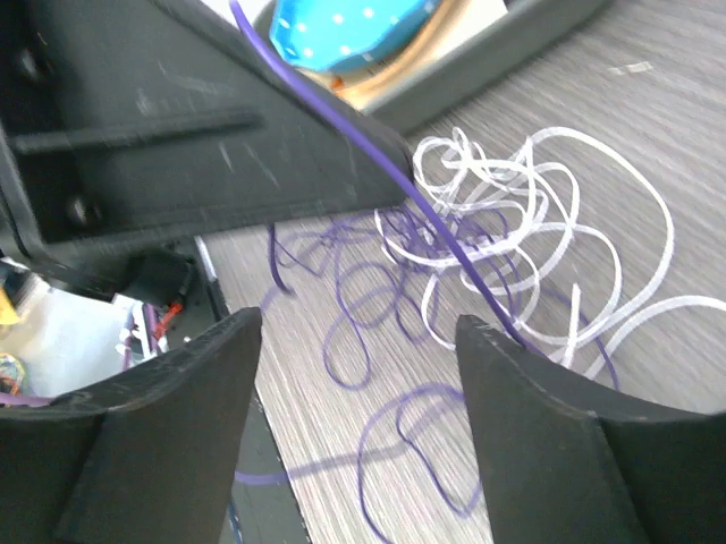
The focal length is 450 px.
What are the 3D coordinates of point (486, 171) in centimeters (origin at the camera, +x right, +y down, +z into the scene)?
(9.0, -7.4, 33.0)

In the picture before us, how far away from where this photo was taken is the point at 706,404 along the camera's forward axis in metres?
0.213

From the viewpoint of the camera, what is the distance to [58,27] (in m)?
0.090

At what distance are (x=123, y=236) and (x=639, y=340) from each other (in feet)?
0.817

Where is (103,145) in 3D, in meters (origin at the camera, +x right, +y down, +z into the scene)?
(-0.057, -0.028, 0.097)

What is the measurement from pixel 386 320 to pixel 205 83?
255 mm

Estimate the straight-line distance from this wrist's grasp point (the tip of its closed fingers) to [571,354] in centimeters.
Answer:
16.3

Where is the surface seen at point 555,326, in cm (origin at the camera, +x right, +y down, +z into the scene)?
(11.4, 3.3, 26.4)

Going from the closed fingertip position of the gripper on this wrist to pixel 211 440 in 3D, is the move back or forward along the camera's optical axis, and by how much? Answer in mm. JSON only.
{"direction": "back", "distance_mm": 44}

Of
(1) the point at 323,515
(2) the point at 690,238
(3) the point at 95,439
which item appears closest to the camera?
(3) the point at 95,439

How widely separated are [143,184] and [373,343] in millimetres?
248

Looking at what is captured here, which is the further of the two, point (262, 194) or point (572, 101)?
point (572, 101)

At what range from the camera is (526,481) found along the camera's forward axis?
0.288 feet

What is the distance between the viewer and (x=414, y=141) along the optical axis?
1.249 ft

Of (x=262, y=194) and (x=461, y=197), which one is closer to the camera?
(x=262, y=194)

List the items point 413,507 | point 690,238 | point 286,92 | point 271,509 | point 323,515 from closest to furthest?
point 286,92
point 690,238
point 413,507
point 323,515
point 271,509

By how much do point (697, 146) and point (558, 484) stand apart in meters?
0.265

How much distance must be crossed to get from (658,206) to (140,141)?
0.272 meters

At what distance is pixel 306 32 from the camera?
16.38 inches

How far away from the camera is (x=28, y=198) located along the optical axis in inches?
3.49

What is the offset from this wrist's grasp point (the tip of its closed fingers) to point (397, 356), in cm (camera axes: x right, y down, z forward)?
(2.6, 4.3, 16.7)

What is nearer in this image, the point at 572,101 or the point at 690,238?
the point at 690,238

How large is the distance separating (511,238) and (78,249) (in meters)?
0.252

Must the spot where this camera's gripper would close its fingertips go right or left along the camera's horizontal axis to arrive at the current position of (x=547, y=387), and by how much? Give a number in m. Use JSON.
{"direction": "right", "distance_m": 0.038}

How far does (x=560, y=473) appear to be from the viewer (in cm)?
7.3

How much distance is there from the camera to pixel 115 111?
0.313 feet

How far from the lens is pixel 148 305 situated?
51.1 centimetres
